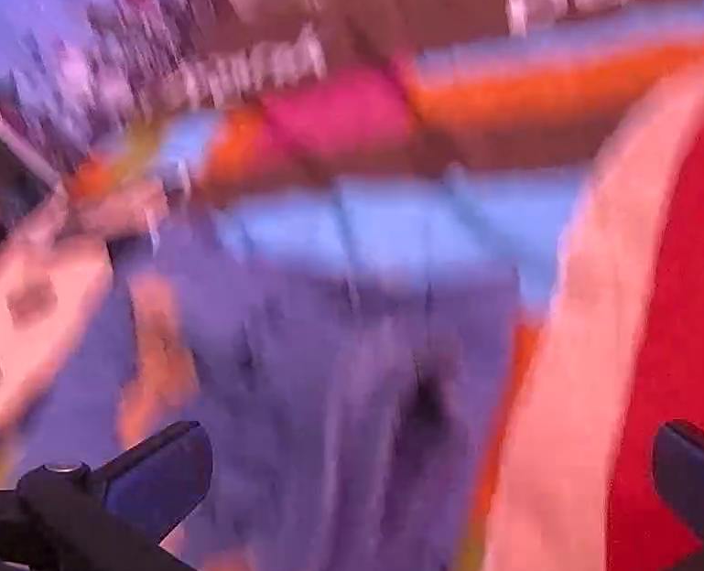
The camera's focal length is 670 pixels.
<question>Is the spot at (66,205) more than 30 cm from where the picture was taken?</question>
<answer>Yes.</answer>
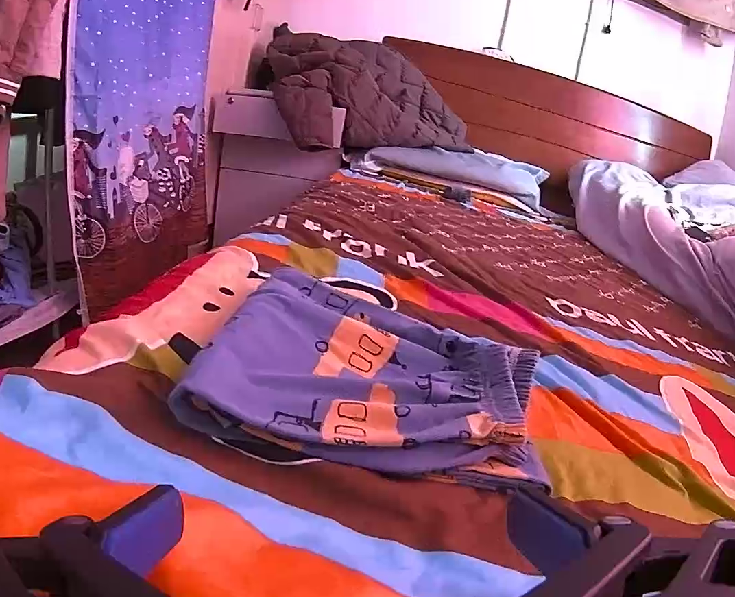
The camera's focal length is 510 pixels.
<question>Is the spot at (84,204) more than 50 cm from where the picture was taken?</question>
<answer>Yes.</answer>
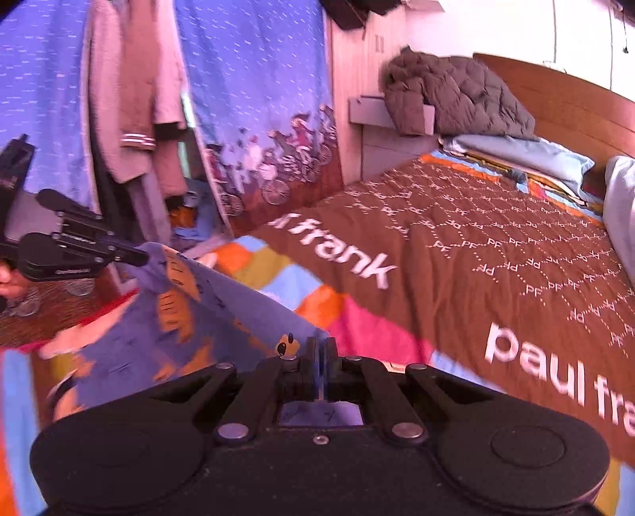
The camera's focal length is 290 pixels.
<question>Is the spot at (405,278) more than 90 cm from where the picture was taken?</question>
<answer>No.</answer>
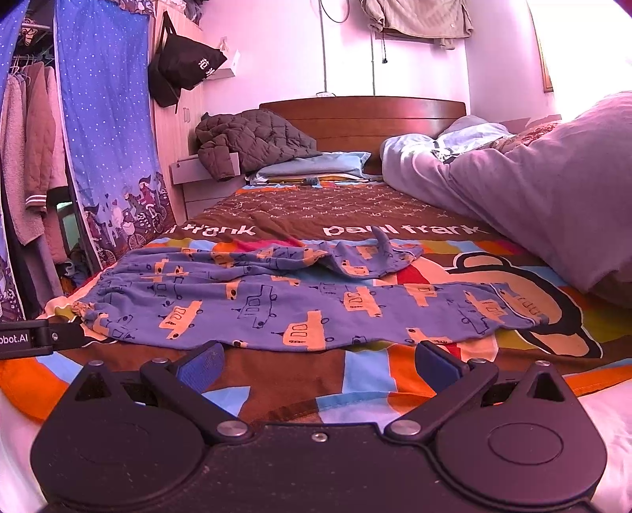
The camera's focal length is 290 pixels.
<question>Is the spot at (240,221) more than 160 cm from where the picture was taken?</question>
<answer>No.</answer>
